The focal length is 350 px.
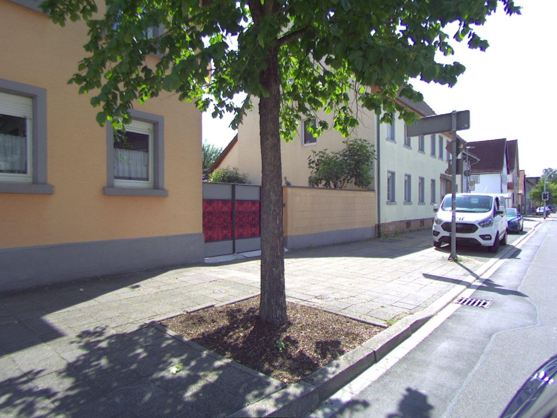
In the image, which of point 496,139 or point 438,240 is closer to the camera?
point 438,240

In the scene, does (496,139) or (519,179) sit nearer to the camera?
(496,139)

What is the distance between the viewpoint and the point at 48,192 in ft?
17.9

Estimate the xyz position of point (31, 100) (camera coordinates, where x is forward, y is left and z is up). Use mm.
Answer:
(5459, 4033, 1699)

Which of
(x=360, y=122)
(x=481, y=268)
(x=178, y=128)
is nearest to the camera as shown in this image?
(x=360, y=122)

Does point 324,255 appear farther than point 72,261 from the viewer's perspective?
Yes

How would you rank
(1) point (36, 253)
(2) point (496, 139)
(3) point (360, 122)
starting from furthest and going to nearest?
1. (2) point (496, 139)
2. (1) point (36, 253)
3. (3) point (360, 122)

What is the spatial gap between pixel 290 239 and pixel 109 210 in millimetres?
5818

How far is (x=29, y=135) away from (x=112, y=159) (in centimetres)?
135

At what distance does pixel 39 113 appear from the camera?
5408mm

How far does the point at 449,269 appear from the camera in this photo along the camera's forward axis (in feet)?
26.8

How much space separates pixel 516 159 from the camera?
191ft

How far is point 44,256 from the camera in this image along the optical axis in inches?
215

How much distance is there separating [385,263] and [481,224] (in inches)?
187

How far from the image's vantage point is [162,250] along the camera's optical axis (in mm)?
7244

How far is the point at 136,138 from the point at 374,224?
34.7 ft

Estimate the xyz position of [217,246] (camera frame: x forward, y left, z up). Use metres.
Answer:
(8.67, 1.55, -0.90)

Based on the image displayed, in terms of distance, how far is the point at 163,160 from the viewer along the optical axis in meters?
7.26

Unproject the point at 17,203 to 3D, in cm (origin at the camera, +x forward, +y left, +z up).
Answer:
(519, 406, 7)

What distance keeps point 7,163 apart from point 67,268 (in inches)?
72.9

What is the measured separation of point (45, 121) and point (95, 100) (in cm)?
300

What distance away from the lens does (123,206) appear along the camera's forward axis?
21.6 ft

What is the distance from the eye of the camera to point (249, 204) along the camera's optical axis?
9643 mm
